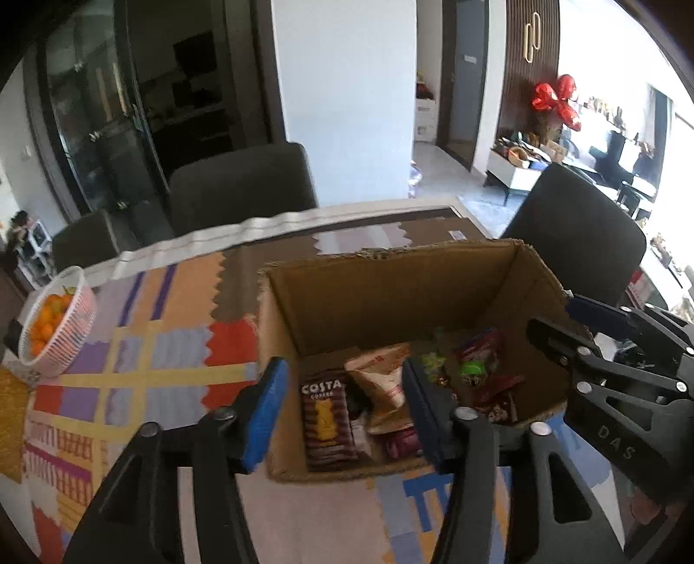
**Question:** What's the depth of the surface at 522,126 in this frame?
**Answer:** 163.2 cm, roughly.

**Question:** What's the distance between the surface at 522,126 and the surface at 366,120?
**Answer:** Best guess: 178.2 cm.

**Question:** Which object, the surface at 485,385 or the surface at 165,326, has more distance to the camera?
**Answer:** The surface at 165,326.

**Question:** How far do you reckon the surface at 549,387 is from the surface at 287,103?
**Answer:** They're about 122.8 cm apart.

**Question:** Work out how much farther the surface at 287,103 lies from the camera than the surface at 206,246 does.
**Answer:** Something like 43.6 cm.

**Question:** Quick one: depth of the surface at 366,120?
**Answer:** The depth is 101.8 cm.

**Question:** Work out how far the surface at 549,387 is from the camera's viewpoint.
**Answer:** 17.9 cm.

